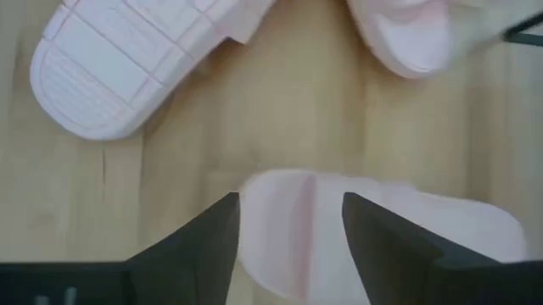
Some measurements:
Query: Give the two-axis move, ignoring depth, that centers the gripper on the sole-up slide at (121, 47). Roughly is fine.
Result: left by 10 cm, up by 6 cm
Query: Give the depth of the sole-up slide at (121, 47) relative to the camera. Roughly is fine.
Result: 17 cm
